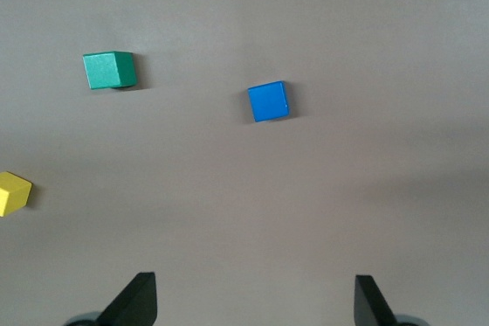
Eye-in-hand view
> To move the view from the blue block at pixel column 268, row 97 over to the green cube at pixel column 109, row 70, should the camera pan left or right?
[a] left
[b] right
a
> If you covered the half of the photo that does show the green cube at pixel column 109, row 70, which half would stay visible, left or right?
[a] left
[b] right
b
